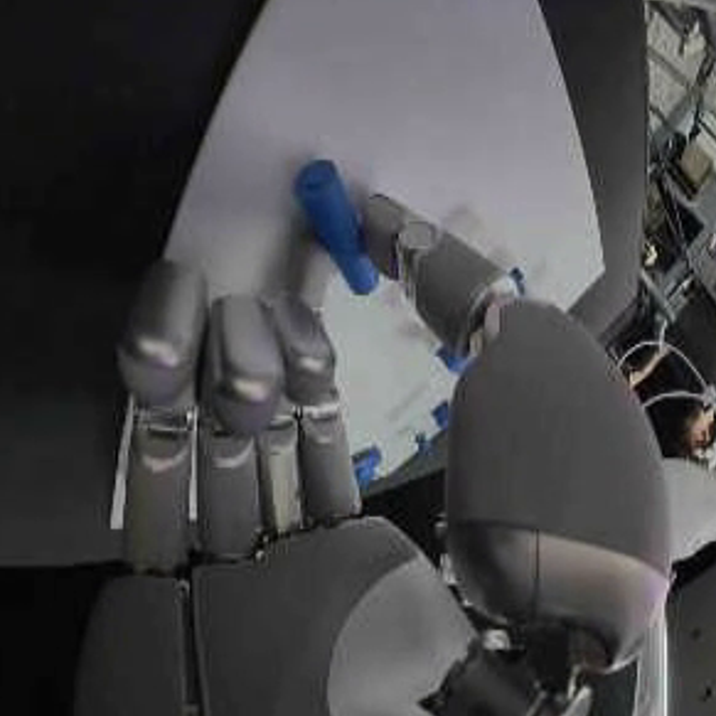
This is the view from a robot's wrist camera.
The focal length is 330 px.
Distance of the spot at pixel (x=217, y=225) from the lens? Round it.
10 centimeters
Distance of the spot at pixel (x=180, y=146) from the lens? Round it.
8 centimeters
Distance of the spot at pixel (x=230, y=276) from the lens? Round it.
12 centimeters
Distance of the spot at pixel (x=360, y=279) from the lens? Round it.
13 centimeters
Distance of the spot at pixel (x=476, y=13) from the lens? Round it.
8 centimeters
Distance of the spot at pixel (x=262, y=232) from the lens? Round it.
11 centimeters
